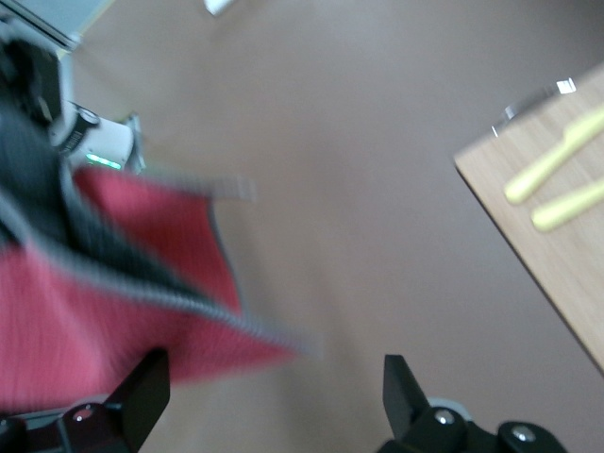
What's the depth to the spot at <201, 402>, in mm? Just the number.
625
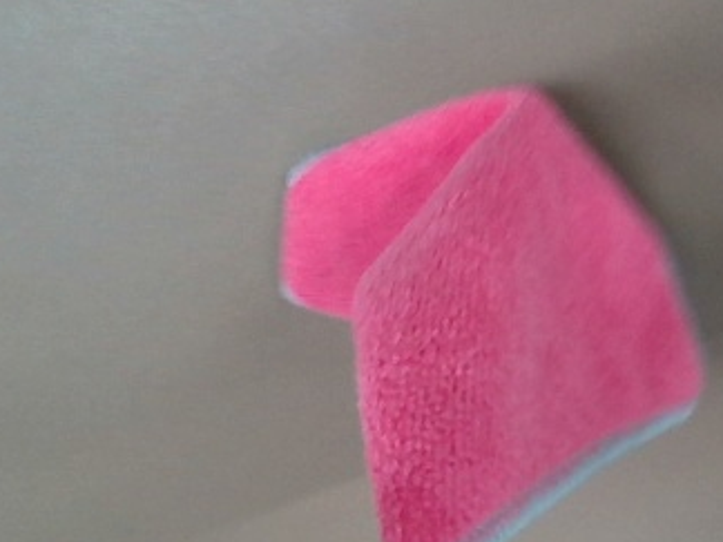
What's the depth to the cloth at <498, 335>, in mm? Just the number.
161
